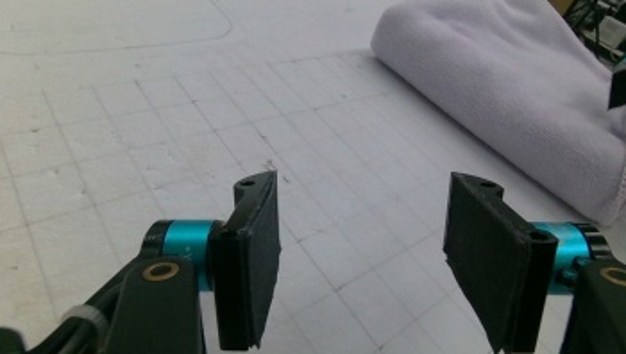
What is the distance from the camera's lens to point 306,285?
0.461 feet

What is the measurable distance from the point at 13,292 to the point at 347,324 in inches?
4.06

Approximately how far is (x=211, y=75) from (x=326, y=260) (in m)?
0.128

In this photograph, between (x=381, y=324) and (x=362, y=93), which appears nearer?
(x=381, y=324)

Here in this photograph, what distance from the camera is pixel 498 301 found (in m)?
0.073

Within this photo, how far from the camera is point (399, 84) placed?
26.8cm

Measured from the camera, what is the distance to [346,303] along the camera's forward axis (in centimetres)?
13.9

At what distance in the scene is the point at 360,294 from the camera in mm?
144

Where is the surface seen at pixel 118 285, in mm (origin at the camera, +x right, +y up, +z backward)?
(-37, -20, -74)

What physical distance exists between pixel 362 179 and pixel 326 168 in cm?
1.8

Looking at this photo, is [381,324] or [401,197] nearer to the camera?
[381,324]

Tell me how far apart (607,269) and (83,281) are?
0.446ft

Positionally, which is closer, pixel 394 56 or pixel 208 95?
pixel 208 95

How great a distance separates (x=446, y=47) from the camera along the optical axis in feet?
0.808

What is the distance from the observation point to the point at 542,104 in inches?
8.55

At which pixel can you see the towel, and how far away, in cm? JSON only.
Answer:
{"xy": [510, 84], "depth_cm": 22.7}

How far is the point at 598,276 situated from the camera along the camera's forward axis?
6.2 cm

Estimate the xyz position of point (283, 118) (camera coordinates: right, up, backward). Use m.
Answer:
(-0.015, 0.031, -0.207)
